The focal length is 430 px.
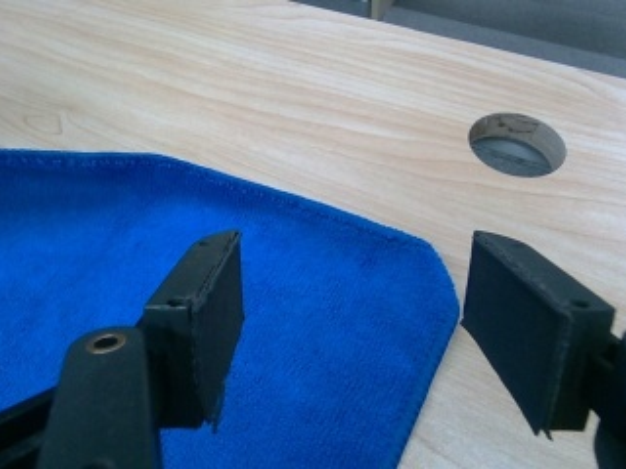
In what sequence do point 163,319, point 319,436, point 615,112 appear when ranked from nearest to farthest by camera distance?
point 163,319 < point 319,436 < point 615,112

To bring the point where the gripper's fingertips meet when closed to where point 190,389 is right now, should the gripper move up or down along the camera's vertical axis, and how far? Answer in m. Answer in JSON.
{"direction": "down", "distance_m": 0.019}

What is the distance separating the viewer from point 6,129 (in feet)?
0.82

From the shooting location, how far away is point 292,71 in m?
0.27

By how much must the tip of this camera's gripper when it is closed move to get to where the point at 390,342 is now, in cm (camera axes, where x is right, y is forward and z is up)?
(2.0, 5.2, -3.6)

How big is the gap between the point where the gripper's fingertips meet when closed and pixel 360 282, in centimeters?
7.0

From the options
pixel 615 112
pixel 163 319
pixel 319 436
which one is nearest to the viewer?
pixel 163 319

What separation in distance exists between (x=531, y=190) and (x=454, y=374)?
10.4 cm

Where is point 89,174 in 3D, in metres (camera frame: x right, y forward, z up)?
(-0.113, 0.215, 0.030)

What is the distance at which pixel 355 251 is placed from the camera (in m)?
0.19

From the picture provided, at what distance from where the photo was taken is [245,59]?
0.28 meters

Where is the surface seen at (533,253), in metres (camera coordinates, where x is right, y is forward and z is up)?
(0.045, 0.086, -0.004)

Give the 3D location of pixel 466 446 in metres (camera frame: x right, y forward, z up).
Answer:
(0.052, 0.143, -0.072)

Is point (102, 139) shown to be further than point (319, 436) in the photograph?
Yes

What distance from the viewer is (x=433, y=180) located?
212 mm

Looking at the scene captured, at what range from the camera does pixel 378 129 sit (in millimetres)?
235

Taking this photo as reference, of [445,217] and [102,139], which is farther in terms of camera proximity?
[102,139]

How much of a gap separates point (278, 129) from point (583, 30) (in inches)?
58.70

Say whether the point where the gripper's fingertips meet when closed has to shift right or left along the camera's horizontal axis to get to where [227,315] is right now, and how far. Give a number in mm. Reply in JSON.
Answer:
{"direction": "left", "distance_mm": 27}

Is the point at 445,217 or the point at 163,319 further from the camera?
the point at 445,217

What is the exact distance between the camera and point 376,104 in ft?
0.81

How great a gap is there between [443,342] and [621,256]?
3.64 inches

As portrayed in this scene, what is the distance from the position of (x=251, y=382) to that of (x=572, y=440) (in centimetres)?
11.3

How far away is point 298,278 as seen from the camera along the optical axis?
183 mm

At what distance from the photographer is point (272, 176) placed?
218mm

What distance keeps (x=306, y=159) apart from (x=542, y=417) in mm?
174

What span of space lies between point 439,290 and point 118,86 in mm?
230
